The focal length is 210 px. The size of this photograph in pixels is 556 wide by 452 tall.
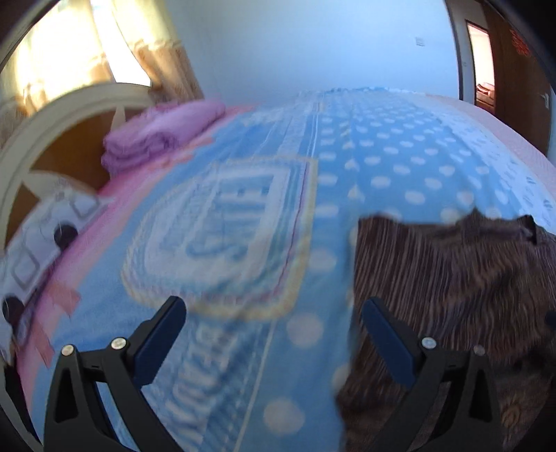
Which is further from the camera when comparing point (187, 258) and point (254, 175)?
point (254, 175)

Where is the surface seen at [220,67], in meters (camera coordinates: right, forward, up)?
(-0.499, 1.540, 1.654)

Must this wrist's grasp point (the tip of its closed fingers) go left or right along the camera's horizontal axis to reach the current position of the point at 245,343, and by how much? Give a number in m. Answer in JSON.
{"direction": "left", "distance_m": 0.021}

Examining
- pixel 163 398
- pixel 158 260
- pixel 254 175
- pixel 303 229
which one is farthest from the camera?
pixel 254 175

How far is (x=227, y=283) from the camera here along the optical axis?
8.20 inches

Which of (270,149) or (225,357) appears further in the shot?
(270,149)

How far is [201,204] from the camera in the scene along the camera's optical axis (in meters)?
0.336

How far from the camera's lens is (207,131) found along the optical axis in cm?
74.3

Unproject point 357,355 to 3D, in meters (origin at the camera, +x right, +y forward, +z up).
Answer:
(0.063, 0.129, -0.086)

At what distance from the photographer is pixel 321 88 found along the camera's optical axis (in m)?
1.540

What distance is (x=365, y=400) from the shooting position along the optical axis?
10.0cm

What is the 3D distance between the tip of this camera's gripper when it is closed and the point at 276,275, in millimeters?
72

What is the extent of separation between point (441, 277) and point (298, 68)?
202.2cm

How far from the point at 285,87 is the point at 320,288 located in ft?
6.619

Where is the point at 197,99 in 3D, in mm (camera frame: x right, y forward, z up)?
(-559, 1303, 1045)

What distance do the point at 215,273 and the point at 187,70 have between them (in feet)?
5.538

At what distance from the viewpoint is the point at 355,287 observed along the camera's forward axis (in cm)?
16.9

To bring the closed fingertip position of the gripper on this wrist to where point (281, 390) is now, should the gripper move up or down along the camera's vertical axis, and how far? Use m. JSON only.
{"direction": "down", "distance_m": 0.077}

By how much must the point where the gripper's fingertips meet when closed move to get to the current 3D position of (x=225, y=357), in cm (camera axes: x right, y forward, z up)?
(-3.8, 2.3, -6.4)

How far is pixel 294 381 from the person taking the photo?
12.9cm

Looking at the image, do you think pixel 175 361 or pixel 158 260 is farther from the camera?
pixel 158 260

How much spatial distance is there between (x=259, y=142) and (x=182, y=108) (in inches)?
24.99

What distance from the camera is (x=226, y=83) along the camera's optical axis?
1665 millimetres

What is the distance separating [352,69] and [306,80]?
1.458 feet

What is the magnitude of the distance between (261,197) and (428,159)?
0.302m

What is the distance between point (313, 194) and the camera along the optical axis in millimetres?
278

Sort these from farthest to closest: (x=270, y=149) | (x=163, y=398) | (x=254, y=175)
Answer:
(x=270, y=149)
(x=254, y=175)
(x=163, y=398)
